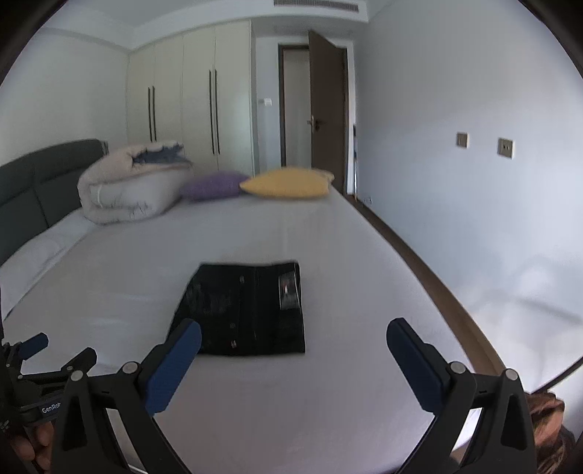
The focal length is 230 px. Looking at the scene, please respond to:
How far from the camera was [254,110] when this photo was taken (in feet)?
8.594

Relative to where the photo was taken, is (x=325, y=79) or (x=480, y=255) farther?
(x=325, y=79)

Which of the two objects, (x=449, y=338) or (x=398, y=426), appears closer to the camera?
(x=398, y=426)

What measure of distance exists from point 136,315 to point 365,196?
2.995m

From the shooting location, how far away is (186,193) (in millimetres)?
1223

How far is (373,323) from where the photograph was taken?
38.5cm

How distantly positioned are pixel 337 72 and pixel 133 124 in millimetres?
2921

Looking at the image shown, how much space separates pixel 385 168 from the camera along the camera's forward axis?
91.81 inches

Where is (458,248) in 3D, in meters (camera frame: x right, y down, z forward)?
(1.165, 0.057, 1.259)

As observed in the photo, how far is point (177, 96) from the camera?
217.2 centimetres

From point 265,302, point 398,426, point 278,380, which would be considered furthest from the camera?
point 265,302

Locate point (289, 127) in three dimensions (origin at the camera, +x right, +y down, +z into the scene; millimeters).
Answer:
(-32, -1699, 3210)

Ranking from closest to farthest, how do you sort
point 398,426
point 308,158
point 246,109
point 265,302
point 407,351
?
point 407,351 < point 398,426 < point 265,302 < point 246,109 < point 308,158

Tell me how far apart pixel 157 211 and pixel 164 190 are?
0.136 m

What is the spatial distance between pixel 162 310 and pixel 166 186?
36.85 inches

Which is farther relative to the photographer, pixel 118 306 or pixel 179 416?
pixel 118 306

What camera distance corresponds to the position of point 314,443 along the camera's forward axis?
0.193 m

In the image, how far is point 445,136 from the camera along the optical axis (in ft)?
4.236

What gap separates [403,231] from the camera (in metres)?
2.023

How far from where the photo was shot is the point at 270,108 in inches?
118.17

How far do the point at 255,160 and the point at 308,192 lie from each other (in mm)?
1964

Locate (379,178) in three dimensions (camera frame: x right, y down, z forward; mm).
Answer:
(1053, -718, 2502)

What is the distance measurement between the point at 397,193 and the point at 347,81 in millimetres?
2024
